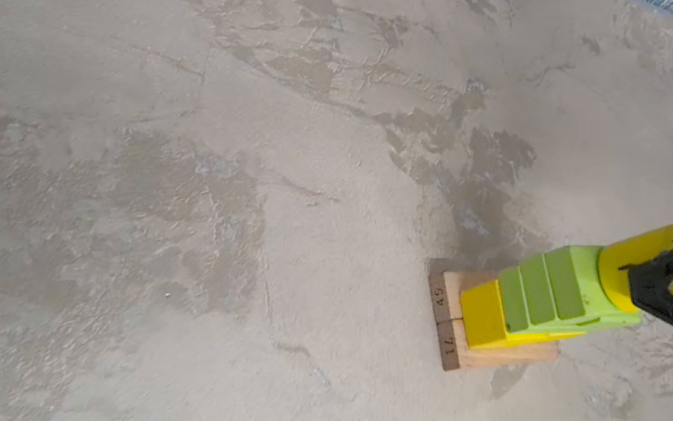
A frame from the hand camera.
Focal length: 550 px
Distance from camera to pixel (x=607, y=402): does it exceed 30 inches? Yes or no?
No.

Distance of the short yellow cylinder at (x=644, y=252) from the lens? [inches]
9.2

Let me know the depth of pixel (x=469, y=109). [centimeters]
37.8

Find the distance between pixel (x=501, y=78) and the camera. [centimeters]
40.6

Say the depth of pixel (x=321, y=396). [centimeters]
26.6

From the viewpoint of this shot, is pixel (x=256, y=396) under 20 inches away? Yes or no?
Yes.

